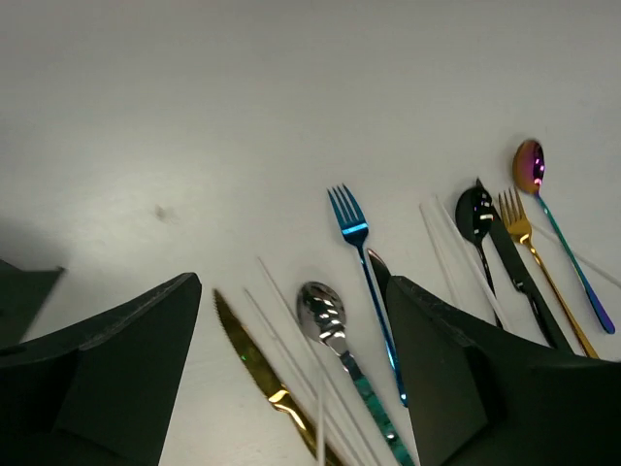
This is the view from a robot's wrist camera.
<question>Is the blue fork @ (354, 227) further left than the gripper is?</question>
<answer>No.</answer>
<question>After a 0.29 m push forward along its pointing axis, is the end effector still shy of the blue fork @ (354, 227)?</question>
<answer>No.</answer>
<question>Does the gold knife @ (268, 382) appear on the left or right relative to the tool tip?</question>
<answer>Left, that's it.</answer>
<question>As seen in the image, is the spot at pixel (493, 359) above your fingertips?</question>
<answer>No.</answer>
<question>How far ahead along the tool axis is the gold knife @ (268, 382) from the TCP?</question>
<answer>3.0 cm or so.</answer>
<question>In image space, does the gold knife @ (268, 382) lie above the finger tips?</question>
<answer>No.</answer>
